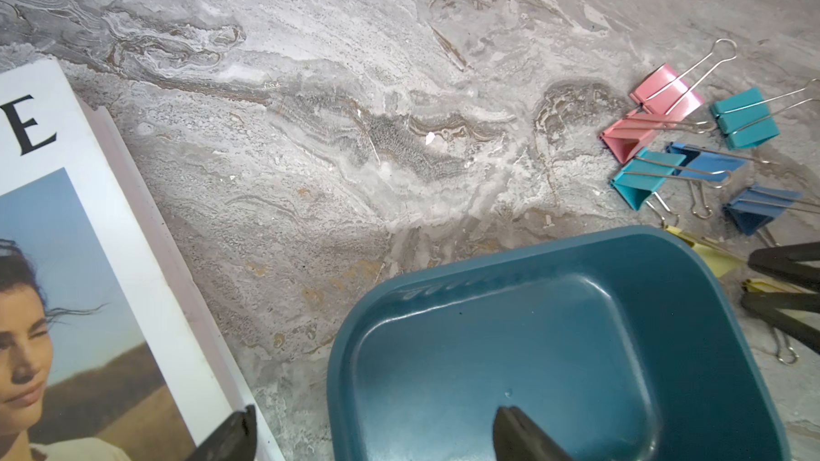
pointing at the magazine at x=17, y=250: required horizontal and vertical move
left by 17.5 cm and up by 1.7 cm

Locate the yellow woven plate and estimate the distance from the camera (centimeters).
This photo doesn't show any yellow woven plate.

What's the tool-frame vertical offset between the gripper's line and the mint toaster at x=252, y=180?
I don't see any mint toaster in this image.

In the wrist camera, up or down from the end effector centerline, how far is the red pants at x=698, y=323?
I can't spot any red pants.

